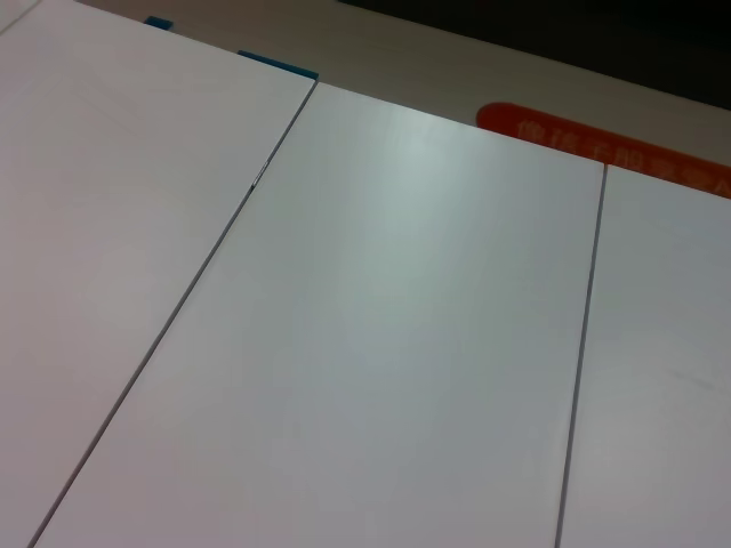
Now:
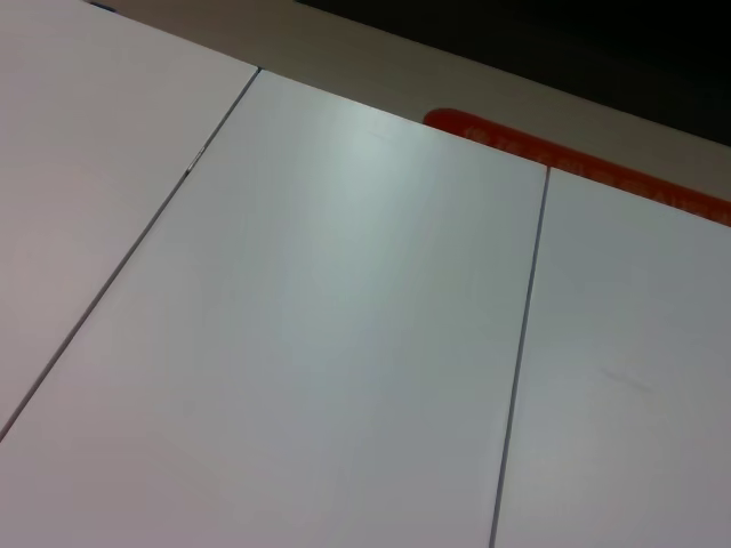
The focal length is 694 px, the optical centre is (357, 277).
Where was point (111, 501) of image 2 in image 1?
[196, 501]
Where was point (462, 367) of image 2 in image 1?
[523, 370]
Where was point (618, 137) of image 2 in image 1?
[678, 124]
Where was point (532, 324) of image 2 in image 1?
[593, 326]
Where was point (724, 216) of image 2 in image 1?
out of view
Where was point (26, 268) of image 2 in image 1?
[110, 284]
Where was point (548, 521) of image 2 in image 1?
[613, 521]
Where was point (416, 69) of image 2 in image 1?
[467, 64]
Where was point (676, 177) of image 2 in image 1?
out of view
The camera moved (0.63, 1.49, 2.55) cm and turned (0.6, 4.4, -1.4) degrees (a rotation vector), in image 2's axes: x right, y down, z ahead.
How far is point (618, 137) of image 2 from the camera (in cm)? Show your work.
Same point in image 1: (678, 124)
Lens distortion: small
Without the rotation = (678, 124) rotated by (-0.6, -4.4, 1.4) degrees = (618, 143)
Shift in y = 143 - 137 = 6 px, too small to triangulate
Depth: about 223.7 cm
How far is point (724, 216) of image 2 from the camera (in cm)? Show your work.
Same point in image 1: out of view, so can't triangulate
Depth: about 208.4 cm
